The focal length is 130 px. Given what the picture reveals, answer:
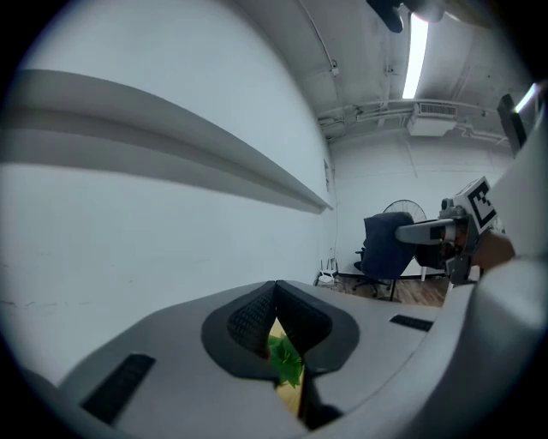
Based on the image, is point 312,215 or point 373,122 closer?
point 312,215

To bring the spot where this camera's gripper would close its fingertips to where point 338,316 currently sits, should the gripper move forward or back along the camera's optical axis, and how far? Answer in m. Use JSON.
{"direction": "back", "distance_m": 0.059}

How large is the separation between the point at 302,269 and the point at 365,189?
6.708ft

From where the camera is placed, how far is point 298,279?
1224 mm

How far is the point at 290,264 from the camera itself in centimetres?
108.2

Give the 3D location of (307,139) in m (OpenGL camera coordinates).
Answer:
(0.339, 0.798, -1.157)

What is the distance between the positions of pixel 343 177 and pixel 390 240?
2.743 meters

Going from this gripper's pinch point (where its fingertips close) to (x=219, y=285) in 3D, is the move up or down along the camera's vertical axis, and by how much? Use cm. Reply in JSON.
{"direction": "down", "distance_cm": 23.7}

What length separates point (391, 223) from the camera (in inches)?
6.99

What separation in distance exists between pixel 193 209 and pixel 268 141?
1.447ft

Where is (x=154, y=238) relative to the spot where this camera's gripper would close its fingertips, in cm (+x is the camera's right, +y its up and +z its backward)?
(-36.9, -0.7, -19.6)

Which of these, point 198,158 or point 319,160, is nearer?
point 198,158

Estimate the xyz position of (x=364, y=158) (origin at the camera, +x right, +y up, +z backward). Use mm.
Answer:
(1851, 1243, -2192)

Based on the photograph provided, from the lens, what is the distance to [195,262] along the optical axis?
0.418 m

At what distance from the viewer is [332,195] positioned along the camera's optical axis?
2.349 meters

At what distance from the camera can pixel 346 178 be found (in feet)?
7.901

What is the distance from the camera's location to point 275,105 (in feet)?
2.057

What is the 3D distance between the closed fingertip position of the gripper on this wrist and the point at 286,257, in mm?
953

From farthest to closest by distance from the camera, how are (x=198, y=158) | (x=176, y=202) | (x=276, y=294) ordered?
(x=198, y=158)
(x=176, y=202)
(x=276, y=294)

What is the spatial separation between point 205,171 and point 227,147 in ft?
0.408

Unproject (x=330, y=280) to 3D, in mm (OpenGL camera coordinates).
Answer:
(762, -846, -1579)

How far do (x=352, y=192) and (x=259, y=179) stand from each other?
2298 millimetres

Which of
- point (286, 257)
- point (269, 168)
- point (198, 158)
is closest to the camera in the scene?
point (198, 158)

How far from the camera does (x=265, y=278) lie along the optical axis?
0.772 meters

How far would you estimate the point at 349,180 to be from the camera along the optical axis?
7.760 feet

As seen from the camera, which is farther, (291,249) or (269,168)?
(291,249)

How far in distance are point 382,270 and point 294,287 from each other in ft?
0.617
